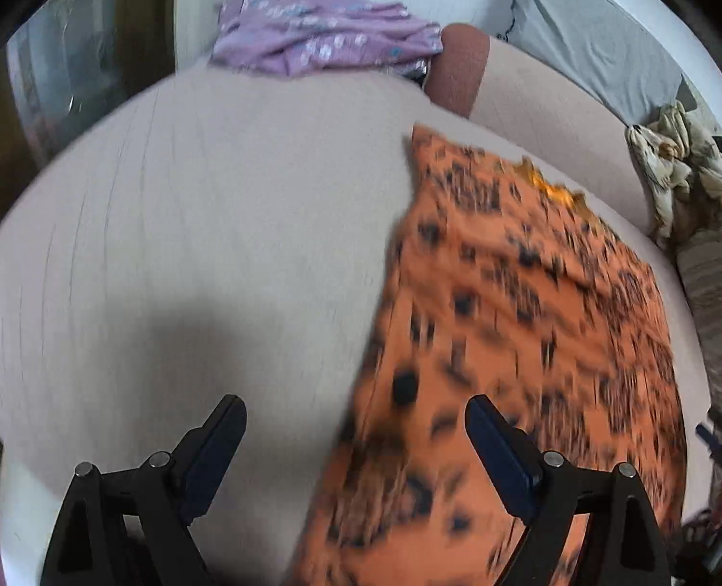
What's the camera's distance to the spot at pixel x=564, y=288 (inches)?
9.3in.
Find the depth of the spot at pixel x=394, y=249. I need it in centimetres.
23.4cm.
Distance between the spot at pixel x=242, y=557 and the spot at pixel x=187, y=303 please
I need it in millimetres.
160mm.
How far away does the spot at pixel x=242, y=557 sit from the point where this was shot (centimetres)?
9.9cm.
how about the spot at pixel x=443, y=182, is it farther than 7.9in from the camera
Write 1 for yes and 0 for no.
1
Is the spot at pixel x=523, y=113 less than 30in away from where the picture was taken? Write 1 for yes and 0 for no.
1
